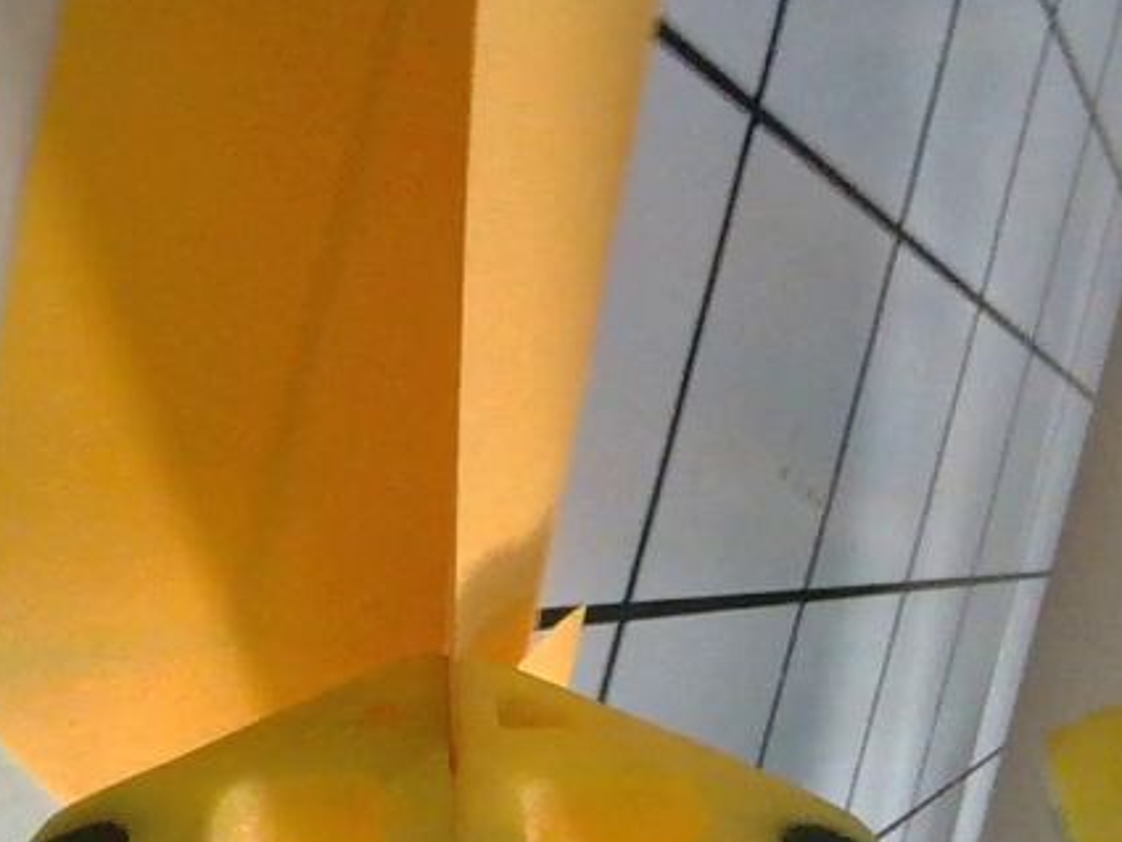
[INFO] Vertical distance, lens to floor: 91 millimeters
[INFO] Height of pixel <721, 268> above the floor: 0 millimeters
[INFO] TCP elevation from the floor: 38 millimeters
